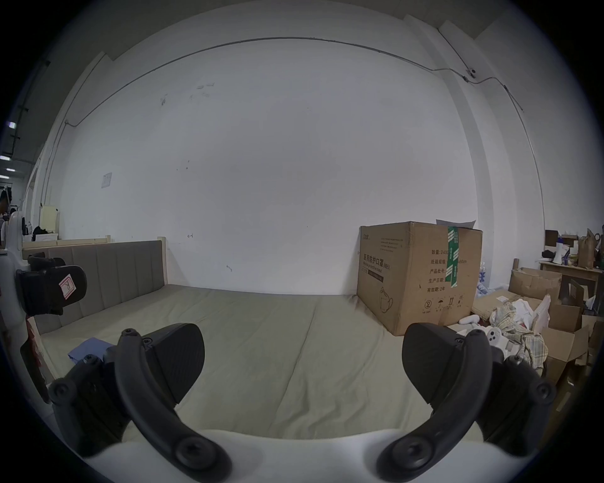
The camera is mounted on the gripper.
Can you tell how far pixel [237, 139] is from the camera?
~1.172 metres
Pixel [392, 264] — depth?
~0.752 metres
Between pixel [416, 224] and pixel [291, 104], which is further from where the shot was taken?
Pixel [291, 104]
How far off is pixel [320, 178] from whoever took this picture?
~1.209 metres
